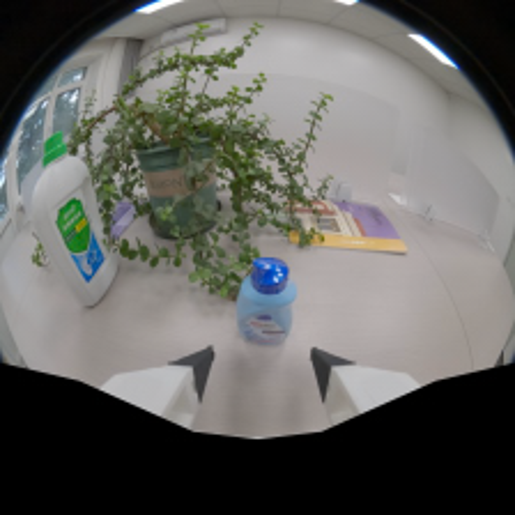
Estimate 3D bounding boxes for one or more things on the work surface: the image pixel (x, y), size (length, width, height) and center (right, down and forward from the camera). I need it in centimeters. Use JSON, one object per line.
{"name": "blue plastic bottle", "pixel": [265, 297], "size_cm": [4.7, 1.8, 11.4], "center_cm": [0.7, 5.1, 17.3]}

